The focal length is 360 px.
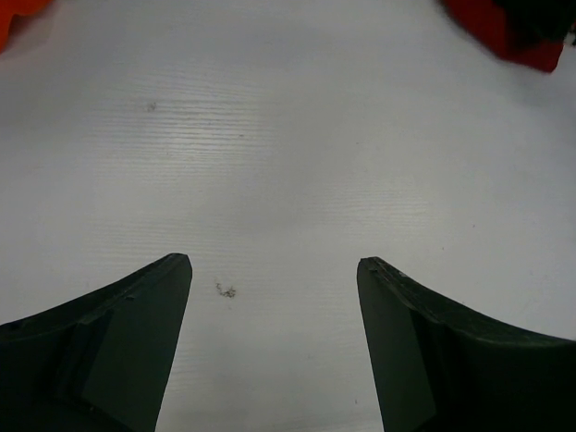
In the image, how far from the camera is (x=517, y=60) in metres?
0.358

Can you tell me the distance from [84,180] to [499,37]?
39.7 cm

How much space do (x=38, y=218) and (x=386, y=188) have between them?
283mm

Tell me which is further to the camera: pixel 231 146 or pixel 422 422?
pixel 231 146

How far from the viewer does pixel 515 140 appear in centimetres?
35.4

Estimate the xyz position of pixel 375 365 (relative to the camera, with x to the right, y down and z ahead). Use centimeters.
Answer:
(3.0, 5.2, 12.3)

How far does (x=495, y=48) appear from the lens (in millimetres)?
354

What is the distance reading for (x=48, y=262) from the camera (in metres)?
0.268

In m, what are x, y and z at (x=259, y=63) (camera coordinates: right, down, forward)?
(-0.024, -0.130, 0.309)

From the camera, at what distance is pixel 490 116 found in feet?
1.148

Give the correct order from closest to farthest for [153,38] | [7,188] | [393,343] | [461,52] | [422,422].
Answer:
1. [422,422]
2. [393,343]
3. [7,188]
4. [153,38]
5. [461,52]

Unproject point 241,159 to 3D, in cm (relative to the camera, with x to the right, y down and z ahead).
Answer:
(-3.8, -4.7, 30.2)

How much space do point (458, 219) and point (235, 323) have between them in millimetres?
223

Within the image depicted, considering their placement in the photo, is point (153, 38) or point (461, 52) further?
point (461, 52)

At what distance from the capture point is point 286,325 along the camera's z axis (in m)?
0.300

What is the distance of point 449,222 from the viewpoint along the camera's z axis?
335 mm

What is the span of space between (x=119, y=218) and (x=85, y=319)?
0.725 ft

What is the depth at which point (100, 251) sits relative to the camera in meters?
0.276

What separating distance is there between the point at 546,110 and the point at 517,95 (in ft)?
0.119

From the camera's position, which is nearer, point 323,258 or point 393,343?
point 393,343

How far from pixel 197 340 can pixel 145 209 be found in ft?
0.368

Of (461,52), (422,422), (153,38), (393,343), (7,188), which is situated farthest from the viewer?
(461,52)

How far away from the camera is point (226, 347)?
0.950ft
